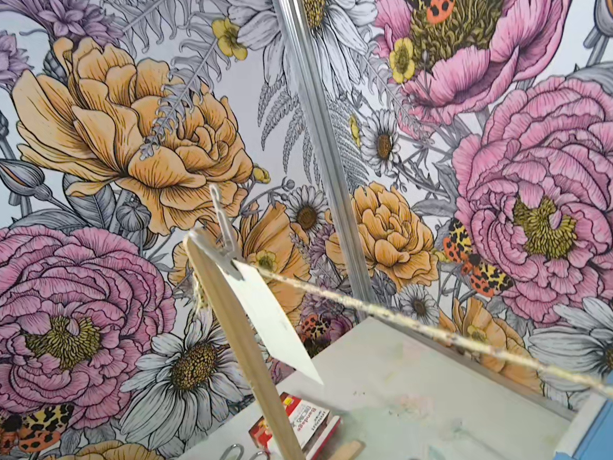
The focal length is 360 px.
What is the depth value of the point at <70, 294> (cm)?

65.0 centimeters.

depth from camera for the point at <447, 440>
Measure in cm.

54.7 centimeters.

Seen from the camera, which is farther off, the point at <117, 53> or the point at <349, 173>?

The point at <349, 173>.

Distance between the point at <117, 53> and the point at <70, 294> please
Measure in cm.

37.2 centimeters.

